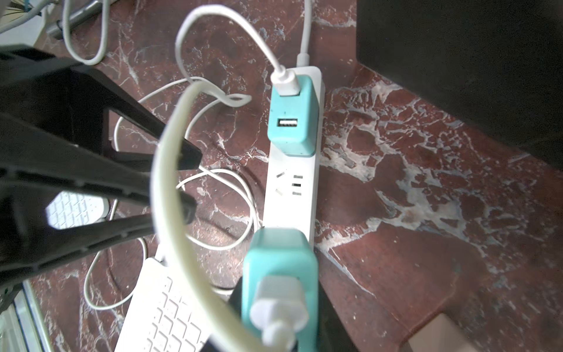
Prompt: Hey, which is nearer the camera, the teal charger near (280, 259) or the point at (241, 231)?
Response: The teal charger near (280, 259).

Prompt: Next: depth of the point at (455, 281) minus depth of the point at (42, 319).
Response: I'd say -14.6 cm.

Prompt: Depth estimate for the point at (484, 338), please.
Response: I'd say 13.4 cm.

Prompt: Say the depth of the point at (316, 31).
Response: 19.8 cm from the camera.

